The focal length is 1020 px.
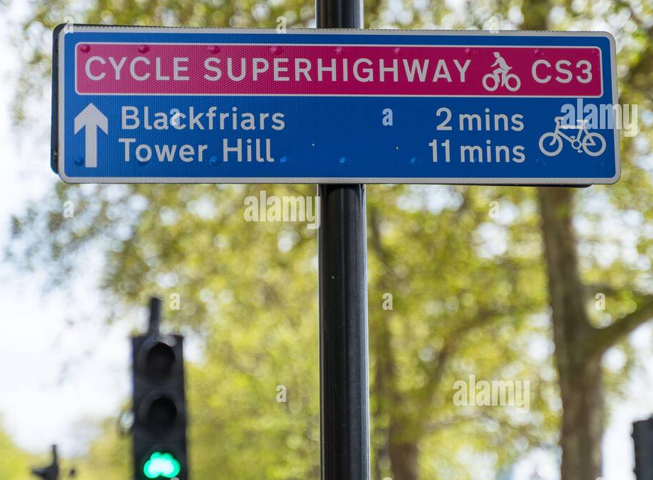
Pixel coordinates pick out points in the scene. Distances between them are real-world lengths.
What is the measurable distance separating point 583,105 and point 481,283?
40.7ft

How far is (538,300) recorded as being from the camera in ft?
50.7

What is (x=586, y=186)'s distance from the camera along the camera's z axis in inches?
120

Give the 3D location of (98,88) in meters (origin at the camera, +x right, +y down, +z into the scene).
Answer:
(-0.64, -0.43, 2.84)

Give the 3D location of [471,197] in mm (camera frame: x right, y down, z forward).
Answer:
(2109, -621, 14936)

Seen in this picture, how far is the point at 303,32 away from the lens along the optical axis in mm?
2910

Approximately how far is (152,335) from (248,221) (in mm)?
8098

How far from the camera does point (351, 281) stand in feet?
9.19

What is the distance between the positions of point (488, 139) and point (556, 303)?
999 centimetres

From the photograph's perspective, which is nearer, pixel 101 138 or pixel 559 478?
pixel 101 138

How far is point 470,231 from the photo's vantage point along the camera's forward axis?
15.0 meters

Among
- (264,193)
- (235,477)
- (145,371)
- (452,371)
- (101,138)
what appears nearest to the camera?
(101,138)

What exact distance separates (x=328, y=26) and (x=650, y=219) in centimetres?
1088

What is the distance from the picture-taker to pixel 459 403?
1638 cm

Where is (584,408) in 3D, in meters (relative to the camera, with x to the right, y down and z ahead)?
(3.00, 1.96, 11.96)

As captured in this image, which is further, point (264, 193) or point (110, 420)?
point (110, 420)

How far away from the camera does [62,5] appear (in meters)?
12.7

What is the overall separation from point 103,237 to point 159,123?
11.1 m

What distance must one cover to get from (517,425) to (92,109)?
1583 centimetres

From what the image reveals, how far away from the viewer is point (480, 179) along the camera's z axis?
288cm

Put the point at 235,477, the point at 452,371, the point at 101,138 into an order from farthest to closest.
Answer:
the point at 235,477, the point at 452,371, the point at 101,138

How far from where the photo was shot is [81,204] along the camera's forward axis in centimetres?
1346

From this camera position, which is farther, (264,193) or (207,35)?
(264,193)
